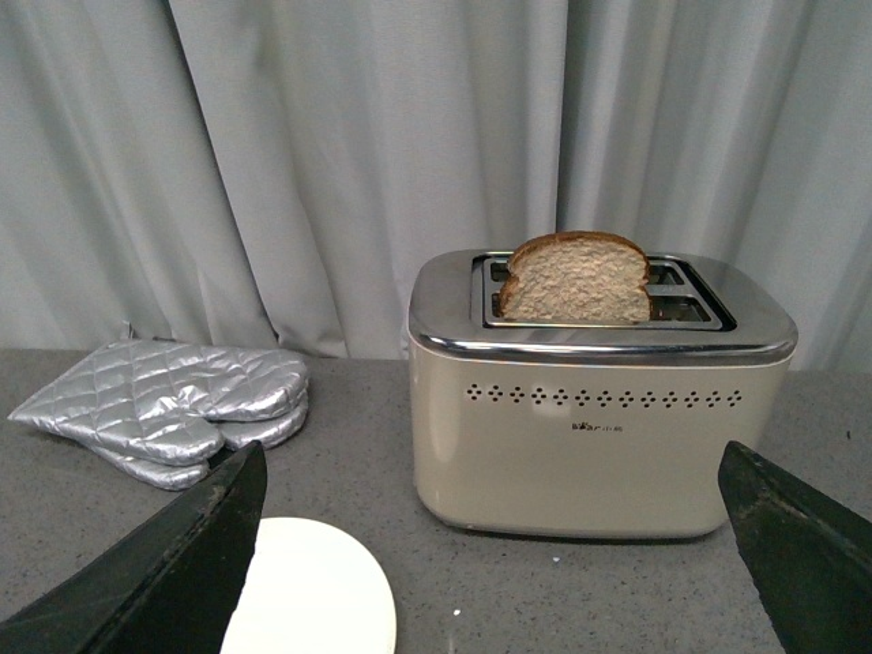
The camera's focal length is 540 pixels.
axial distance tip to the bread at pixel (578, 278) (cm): 23.8
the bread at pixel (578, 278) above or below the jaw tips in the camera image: above
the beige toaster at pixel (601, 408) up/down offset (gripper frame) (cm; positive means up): -13.9
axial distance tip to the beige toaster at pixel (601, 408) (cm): 19.3
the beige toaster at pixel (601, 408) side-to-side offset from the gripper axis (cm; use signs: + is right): +9.4
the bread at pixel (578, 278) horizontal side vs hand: right
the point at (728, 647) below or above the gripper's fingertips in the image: below
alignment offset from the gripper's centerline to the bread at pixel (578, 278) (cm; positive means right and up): +8.1, -7.2
